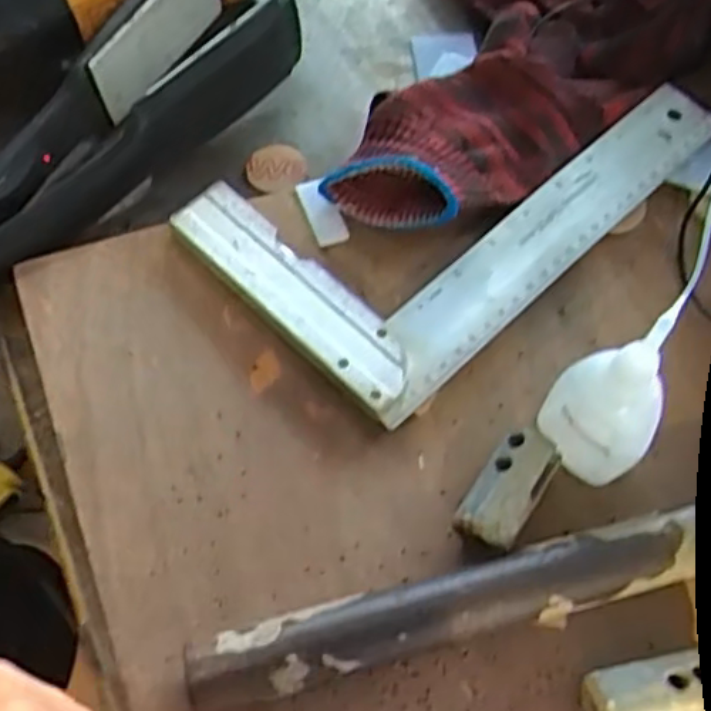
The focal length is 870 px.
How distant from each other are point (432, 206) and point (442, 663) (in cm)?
20.7

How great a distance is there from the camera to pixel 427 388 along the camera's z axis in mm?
386

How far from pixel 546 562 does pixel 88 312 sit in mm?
232

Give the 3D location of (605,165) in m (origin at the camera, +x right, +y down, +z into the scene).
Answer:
(0.129, -0.098, 0.454)

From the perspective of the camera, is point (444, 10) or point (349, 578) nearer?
point (349, 578)

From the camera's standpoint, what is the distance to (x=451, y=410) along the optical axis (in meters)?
0.398

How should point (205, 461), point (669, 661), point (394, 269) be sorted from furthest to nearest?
point (394, 269) > point (205, 461) > point (669, 661)

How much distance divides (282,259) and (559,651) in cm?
21.1

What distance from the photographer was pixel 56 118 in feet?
1.444

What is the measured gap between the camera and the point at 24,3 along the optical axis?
1.492 feet

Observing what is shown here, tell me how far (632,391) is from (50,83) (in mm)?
357

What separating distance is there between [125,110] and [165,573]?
0.266m

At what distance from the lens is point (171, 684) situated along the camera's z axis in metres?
0.334

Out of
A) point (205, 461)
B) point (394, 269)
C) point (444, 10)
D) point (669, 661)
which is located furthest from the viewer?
point (444, 10)

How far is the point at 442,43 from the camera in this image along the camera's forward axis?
0.520m

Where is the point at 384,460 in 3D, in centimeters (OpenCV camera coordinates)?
(1.3, 4.6, 38.3)

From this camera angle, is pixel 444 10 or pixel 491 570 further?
pixel 444 10

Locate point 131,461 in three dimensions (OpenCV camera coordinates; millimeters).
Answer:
(-96, 46, 374)

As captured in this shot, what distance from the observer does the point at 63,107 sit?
17.41 inches

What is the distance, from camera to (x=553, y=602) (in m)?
0.335

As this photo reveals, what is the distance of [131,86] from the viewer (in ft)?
1.560

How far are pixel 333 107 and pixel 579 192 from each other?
155 mm

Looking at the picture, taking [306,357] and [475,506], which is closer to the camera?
[475,506]
